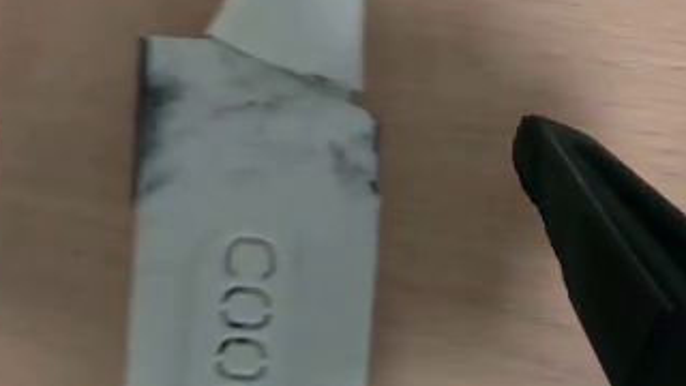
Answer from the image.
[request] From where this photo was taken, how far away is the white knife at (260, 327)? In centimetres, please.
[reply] About 12.5cm from the camera.
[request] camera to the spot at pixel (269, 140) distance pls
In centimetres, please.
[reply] Its depth is about 12.5cm.
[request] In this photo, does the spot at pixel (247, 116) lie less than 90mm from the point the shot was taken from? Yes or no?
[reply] No.
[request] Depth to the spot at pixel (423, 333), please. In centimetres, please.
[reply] About 14.9cm.
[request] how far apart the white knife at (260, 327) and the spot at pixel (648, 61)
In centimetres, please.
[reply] 10.1cm or so.
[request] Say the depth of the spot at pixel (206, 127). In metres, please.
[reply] 0.122m.
